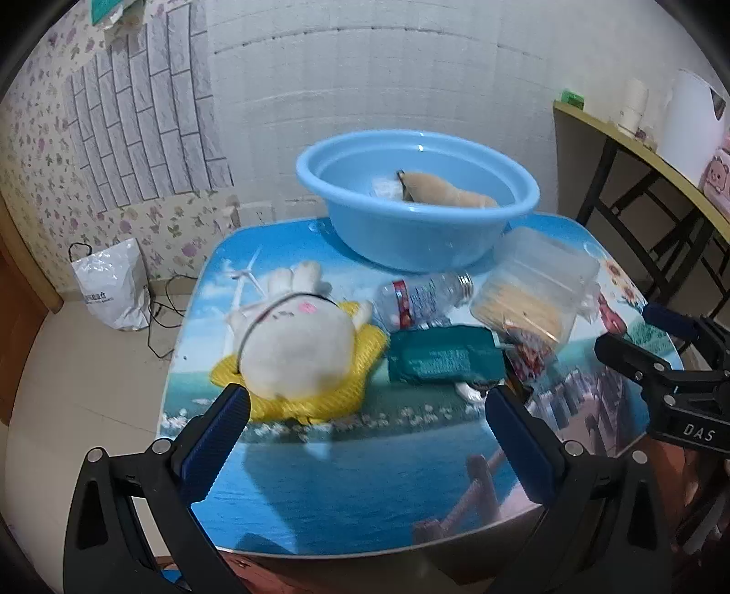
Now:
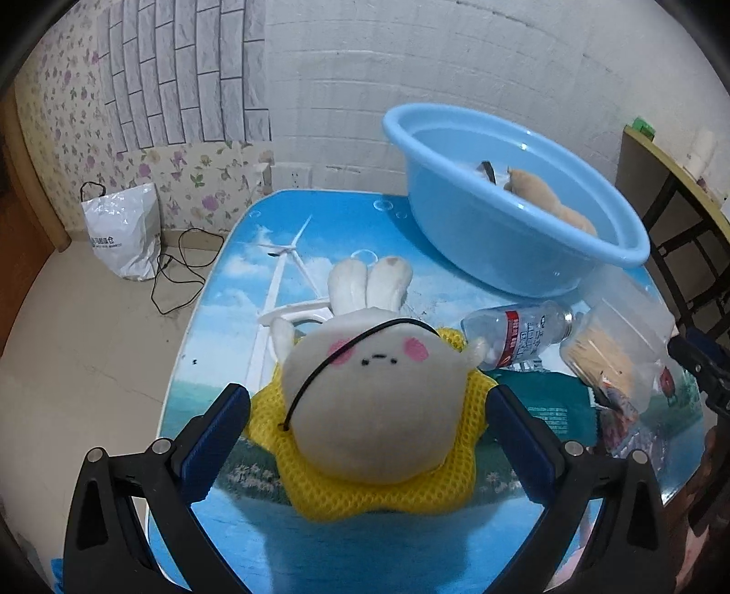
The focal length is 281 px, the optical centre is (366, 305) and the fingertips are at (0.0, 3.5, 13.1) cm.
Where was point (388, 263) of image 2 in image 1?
[303, 266]
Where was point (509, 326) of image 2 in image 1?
[398, 292]
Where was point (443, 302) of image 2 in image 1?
[360, 289]
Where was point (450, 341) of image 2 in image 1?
[347, 308]
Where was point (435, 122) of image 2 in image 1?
[343, 151]
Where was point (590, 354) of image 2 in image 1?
[494, 305]
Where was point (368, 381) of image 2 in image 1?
[273, 327]
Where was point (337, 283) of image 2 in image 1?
[272, 286]
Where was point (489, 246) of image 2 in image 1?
[393, 240]
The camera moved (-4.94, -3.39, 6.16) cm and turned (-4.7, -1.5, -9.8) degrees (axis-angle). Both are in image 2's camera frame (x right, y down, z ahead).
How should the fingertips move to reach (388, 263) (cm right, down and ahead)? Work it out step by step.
Match in image 1: (303, 266)
Lens distortion: small
With the camera's turn undone = (303, 266) rotated by (4.7, 1.5, 9.8) degrees = (319, 233)
Disparity in x = 319 - 388 = -69 px
Pixels from centre = 319 - 366 = -47 px
Depth = (focal length × move right - pixels from centre × move ahead) / disparity = (281 × (-4.94) - (-47) × 6.16) / (-69) = (-1388.14 - (-289.52)) / (-69) = -1098.62 / (-69) = 15.9 cm
Right of the camera = (x - centre x) × depth / focal length = (388 - 366) × 15.9 / 281 = 1.2 cm
Down from the camera = (y - centre y) × depth / focal length = (263 - 305) × 15.9 / 281 = -2.4 cm
From the fingertips = (right, down, depth) - fingertips = (1.2, -2.4, 15.9) - (0.0, 3.5, 13.1) = (1.2, -5.9, 2.8) cm
Would closing now pinch that exact spot? no
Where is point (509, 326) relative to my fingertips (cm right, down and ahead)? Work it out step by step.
Match in image 1: (398, 292)
Lens distortion: too large to triangulate
Estimated depth ≈ 14.3 cm
Right of the camera ≈ 8.1 cm
Down from the camera ≈ 1.2 cm
From the fingertips = (right, down, depth) - fingertips = (8.1, 1.2, 14.3) - (0.0, 3.5, 13.1) = (8.1, -2.3, 1.2) cm
Would closing now pinch that exact spot? no
